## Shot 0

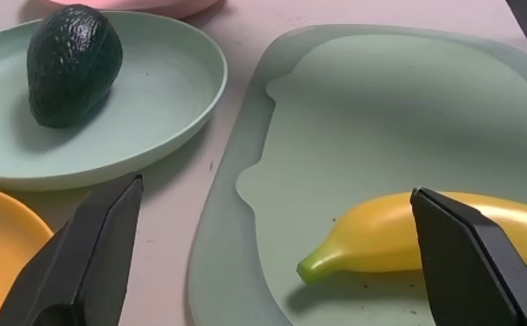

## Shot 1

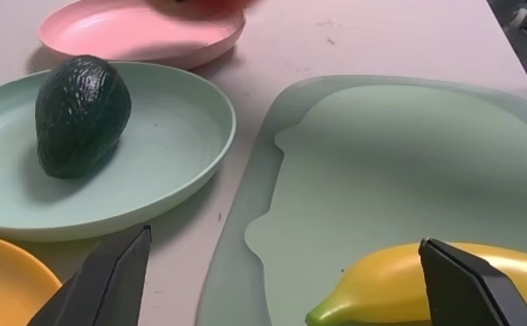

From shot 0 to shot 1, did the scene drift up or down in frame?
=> Down
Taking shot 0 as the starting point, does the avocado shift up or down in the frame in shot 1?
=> Down
